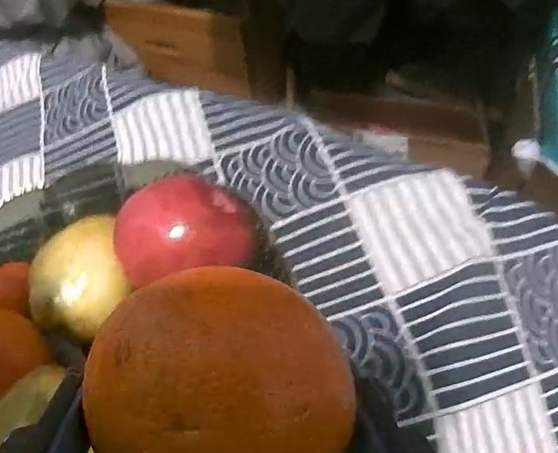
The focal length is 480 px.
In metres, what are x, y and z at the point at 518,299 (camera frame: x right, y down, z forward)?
(0.140, 0.039, 0.251)

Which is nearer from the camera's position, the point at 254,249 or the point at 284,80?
the point at 254,249

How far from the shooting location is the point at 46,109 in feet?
1.300

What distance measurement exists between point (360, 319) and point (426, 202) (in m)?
0.086

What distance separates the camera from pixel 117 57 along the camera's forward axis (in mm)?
851

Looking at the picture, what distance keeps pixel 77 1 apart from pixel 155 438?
85.2cm

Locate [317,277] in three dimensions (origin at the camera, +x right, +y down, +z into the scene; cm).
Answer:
(2.3, 2.9, 27.6)

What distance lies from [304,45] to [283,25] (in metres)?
0.053

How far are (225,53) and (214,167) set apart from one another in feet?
1.693

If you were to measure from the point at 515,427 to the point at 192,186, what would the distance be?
0.697 ft

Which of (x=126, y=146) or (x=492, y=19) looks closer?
(x=126, y=146)

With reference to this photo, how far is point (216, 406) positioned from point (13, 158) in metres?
0.377

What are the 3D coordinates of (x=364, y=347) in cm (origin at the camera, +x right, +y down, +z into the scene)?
(4.5, 6.2, 24.1)

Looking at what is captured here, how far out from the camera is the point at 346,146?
318 millimetres

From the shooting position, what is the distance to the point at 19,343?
22.1cm

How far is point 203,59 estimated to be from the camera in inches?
32.09

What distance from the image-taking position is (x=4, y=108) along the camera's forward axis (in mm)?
402

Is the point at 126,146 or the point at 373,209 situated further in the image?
the point at 126,146

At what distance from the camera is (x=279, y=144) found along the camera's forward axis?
0.332 metres

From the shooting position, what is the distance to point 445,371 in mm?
223

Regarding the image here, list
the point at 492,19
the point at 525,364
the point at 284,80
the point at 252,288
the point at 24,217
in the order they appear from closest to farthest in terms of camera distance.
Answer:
the point at 252,288, the point at 525,364, the point at 24,217, the point at 492,19, the point at 284,80

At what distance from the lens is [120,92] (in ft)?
1.221

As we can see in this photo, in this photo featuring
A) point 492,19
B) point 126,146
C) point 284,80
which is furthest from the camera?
point 284,80
